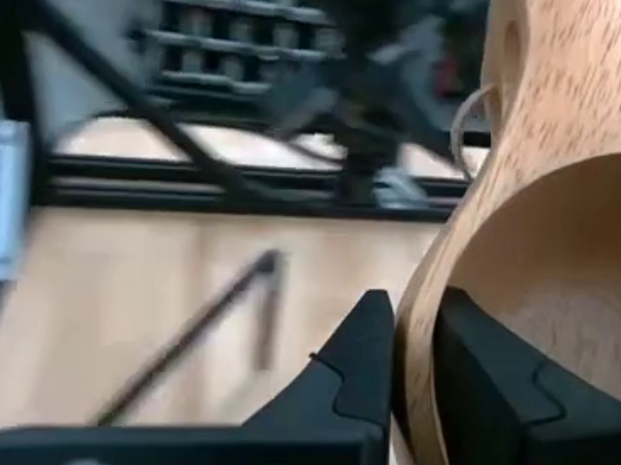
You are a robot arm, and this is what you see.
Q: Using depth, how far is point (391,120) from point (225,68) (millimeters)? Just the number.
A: 1976
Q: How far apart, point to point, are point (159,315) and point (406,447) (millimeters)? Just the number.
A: 476
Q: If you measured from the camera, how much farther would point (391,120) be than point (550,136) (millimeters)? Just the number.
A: 205
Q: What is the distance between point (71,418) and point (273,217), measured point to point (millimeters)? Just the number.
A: 302
